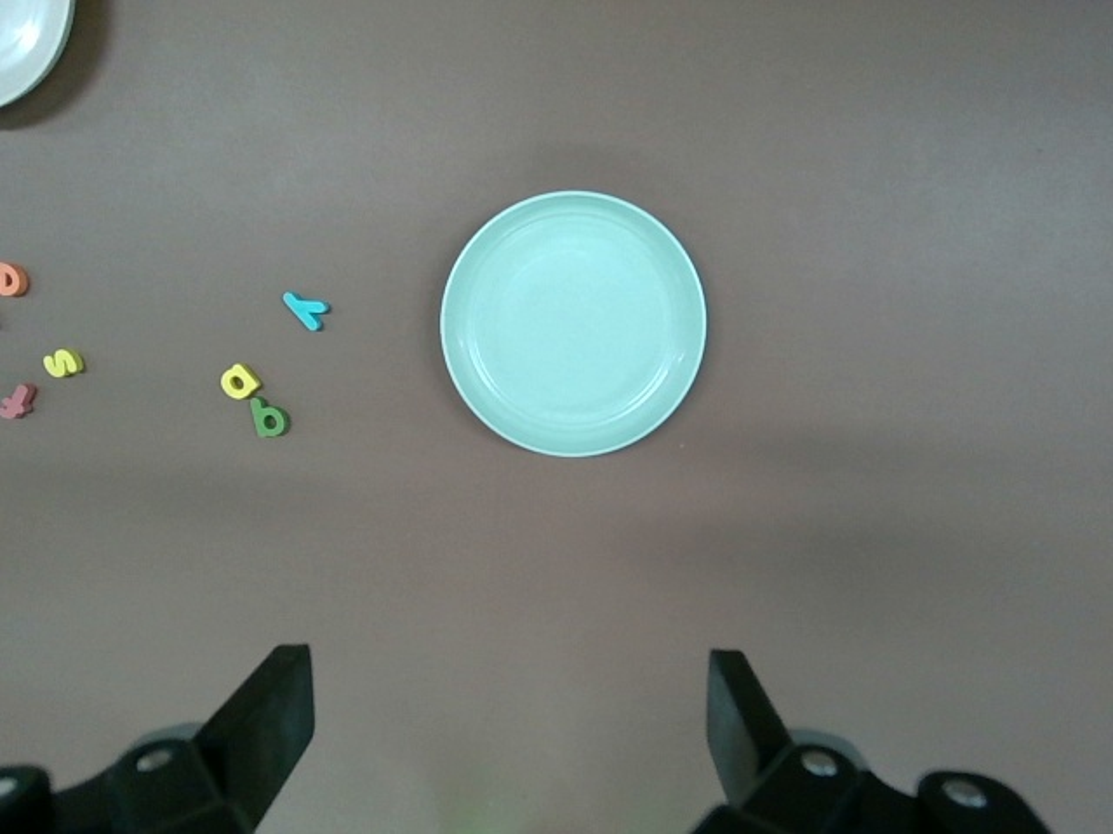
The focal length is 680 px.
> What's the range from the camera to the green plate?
0.52 metres
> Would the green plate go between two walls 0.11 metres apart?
No
